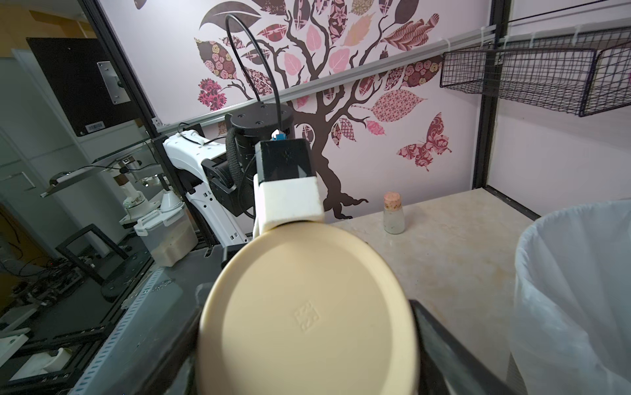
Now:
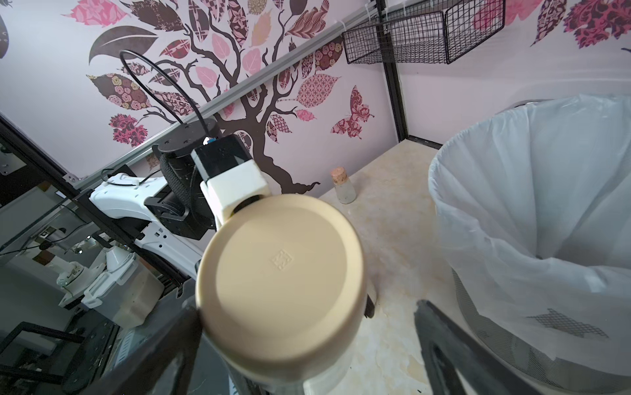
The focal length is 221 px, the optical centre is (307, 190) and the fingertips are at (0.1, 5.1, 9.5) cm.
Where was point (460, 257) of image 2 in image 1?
[545, 370]
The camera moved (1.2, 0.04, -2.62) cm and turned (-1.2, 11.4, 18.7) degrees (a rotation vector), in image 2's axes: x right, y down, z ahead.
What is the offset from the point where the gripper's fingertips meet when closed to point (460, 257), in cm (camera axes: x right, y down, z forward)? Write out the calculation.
Match in image 1: (545, 370)
Lens distortion: small, but non-square pixels can throw off triangulation
Estimated depth ~ 23.1 cm
Right of the camera ~ 16.1 cm
Down from the camera ~ 6.5 cm
Offset = (right, down, depth) - fingertips = (16.1, 6.5, 23.1) - (0.1, 5.1, 9.5) = (16.0, 1.4, 13.6) cm
Would the fingertips close on that exact spot? no
